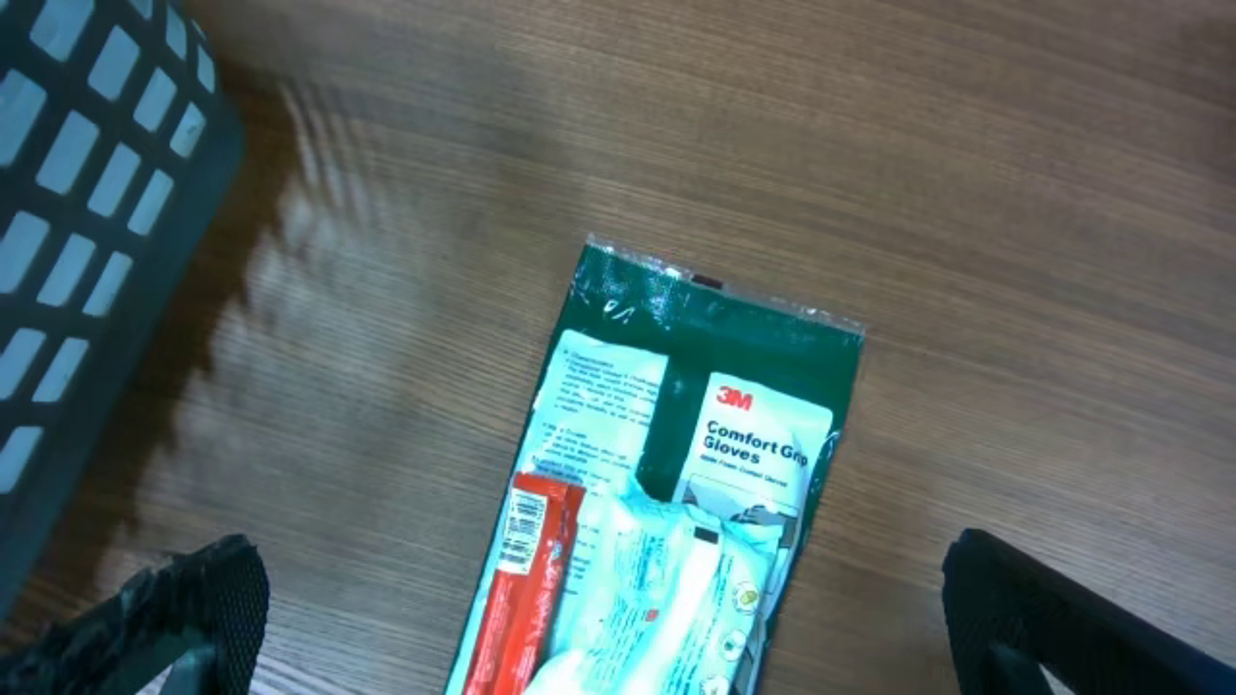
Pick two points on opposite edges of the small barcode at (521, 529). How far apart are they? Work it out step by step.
True size ≈ 3.2 cm
Opposite edges: (514, 571), (529, 493)
Apparent size = sqrt((529 - 514)^2 + (571 - 493)^2) = 79 px
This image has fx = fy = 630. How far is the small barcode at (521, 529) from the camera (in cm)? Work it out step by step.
Depth = focal length * true size / apparent size = 630 * 3.2 / 79 = 25.5 cm
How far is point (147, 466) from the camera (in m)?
0.283
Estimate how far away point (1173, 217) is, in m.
0.321
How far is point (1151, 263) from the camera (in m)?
0.316
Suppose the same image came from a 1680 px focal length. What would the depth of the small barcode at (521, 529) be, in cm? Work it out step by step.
Depth = focal length * true size / apparent size = 1680 * 3.2 / 79 = 68.1 cm
